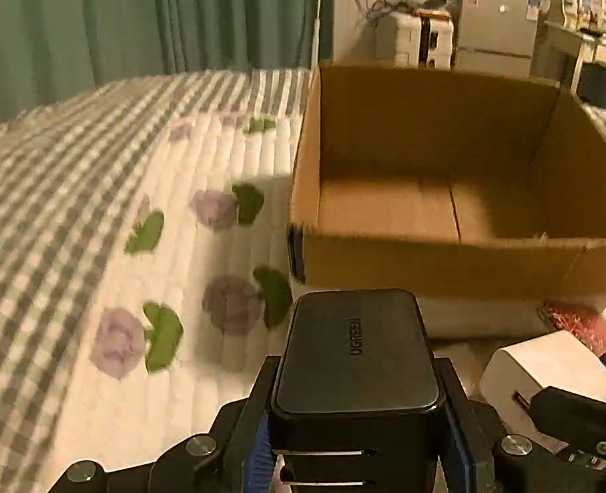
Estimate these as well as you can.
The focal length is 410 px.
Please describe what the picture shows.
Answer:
The picture shows a robotic gripper in front of an open, empty-looking cardboard box on a bed with checkered and floral fabrics, with a white block-shaped object to the right and a green curtain in the background.
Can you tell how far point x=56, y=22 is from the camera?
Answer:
99.4 cm
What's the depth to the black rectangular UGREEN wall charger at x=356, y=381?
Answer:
9.6 cm
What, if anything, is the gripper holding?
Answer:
The gripper is holding a black UGREEN charger between its fingers.
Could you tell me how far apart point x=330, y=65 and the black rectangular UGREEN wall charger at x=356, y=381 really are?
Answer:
27.1 cm
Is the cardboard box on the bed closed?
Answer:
No, the cardboard box is open at the top.
